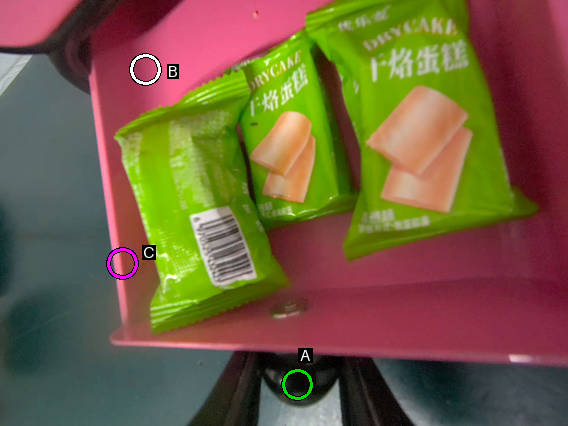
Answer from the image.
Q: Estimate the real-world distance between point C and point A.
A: 9.1 centimetres
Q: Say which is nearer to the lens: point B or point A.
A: Point A
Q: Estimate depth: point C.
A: 11.3 centimetres
